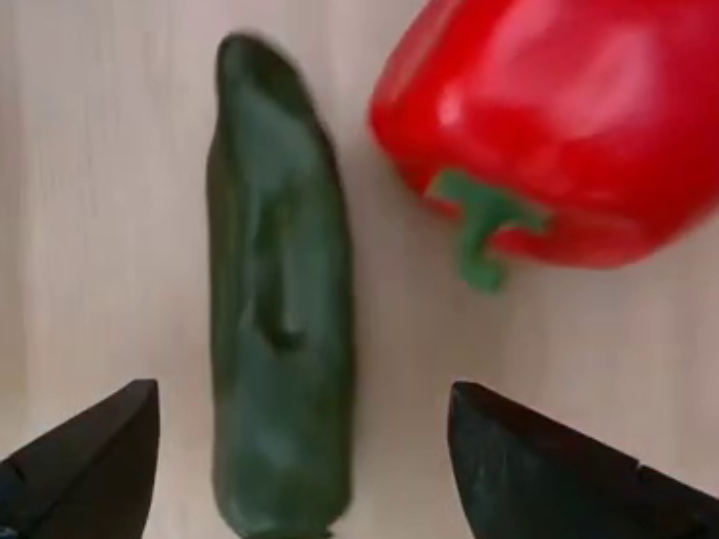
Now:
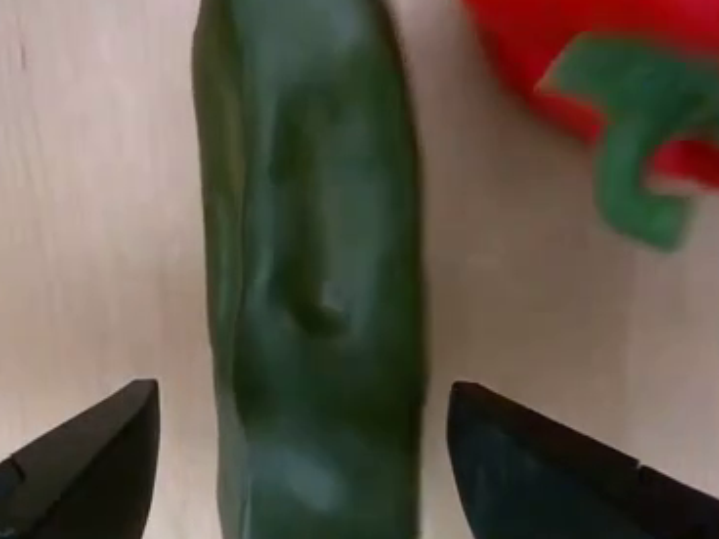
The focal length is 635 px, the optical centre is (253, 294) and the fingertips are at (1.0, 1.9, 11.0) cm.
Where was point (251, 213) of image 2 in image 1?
[241, 271]
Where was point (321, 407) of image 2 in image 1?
[286, 399]
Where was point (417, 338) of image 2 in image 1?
[350, 351]
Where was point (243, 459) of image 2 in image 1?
[230, 439]
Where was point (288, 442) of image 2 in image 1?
[260, 424]
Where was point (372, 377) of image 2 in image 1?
[320, 378]
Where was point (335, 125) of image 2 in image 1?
[294, 221]
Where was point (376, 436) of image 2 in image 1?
[322, 419]
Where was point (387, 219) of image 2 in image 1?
[329, 277]
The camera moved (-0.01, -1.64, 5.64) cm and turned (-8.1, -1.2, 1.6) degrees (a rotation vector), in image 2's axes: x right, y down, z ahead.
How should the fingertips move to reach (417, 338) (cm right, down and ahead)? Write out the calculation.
In image 1: (350, 351)
Lens distortion: small
With the camera's turn undone = (350, 351) rotated by (8.1, 1.2, -1.6) degrees = (364, 258)
Parallax in y = 258 - 338 = -80 px
Pixels from centre = 258 - 294 = -36 px
Depth = (focal length * move down - pixels from centre * move ahead) / parallax = (635 * (-1.64) - (-36) * 5.64) / (-80) = (-1041.4 - (-203.04)) / (-80) = -838.36 / (-80) = 10.5 cm
Right of the camera = (x - centre x) * depth / focal length = (417 - 253) * 10.5 / 635 = 2.7 cm
Down from the camera = (y - centre y) * depth / focal length = (338 - 294) * 10.5 / 635 = 0.7 cm
Offset = (right, down, depth) - fingertips = (2.7, 0.7, 10.5) - (1.0, 1.9, 11.0) = (1.7, -1.2, -0.5) cm
Would closing now pinch that exact spot? maybe
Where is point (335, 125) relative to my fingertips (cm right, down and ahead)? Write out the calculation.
In image 1: (294, 221)
Lens distortion: small
With the camera's turn undone = (294, 221) rotated by (8.1, 1.2, -1.6) degrees = (305, 126)
Parallax in x = 305 - 335 = -30 px
Pixels from centre = 305 - 253 = 52 px
Depth = (focal length * move right - pixels from centre * move ahead) / parallax = (635 * (-0.01) - 52 * 5.64) / (-30) = (-6.35 - 293.28) / (-30) = -299.63 / (-30) = 10.0 cm
Right of the camera = (x - centre x) * depth / focal length = (335 - 253) * 10.0 / 635 = 1.3 cm
Down from the camera = (y - centre y) * depth / focal length = (125 - 294) * 10.0 / 635 = -2.7 cm
Offset = (right, down, depth) - fingertips = (1.3, -2.7, 10.0) - (1.0, 1.9, 11.0) = (0.3, -4.6, -1.0) cm
Would closing now pinch that exact spot? no
